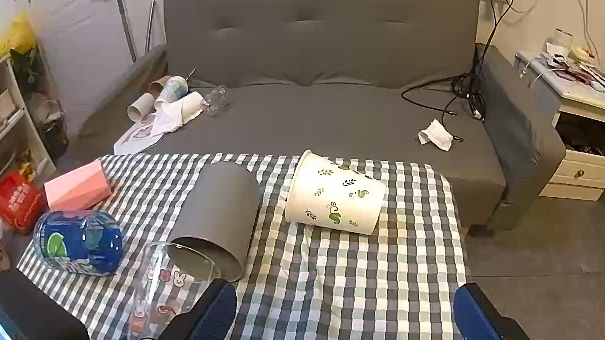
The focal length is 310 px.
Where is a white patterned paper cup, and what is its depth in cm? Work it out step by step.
Position in the image: (333, 196)
Edge pixels: (292, 183), (380, 210)
Size in pixels = sqrt((380 - 292)^2 + (210 - 183)^2) = 92 px
Real size ≈ 8.0 cm
Distance = focal length * real size / size in pixels = 310 * 8.0 / 92 = 27.0 cm
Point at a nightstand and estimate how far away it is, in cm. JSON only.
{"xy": [586, 165], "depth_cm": 91.5}
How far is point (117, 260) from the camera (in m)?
0.27
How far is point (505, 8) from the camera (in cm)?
84.5
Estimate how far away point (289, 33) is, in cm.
92.1
